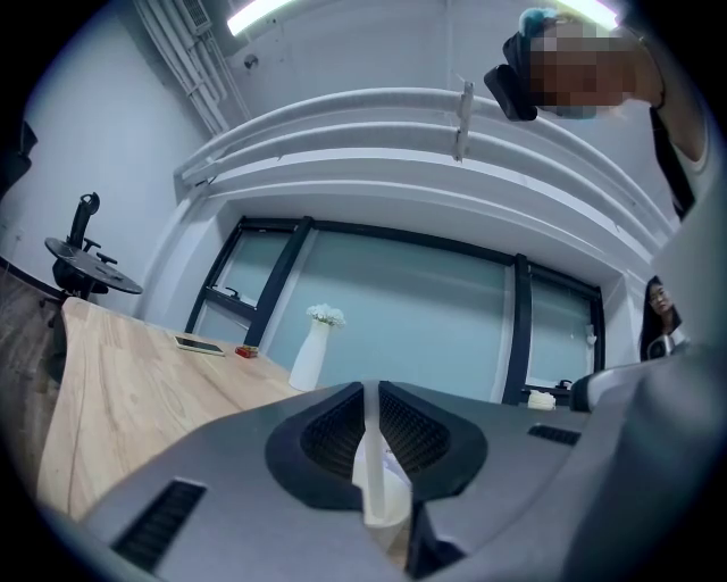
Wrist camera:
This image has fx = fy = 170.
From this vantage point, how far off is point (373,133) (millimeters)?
Somewhere near 729 millimeters.

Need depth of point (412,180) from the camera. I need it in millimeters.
937 millimeters or so.

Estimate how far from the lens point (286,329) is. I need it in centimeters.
Around 109.0 centimeters.

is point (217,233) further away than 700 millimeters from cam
Yes

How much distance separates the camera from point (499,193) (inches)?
31.3 inches.

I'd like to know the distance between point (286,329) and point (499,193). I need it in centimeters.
roughly 161.5 centimeters

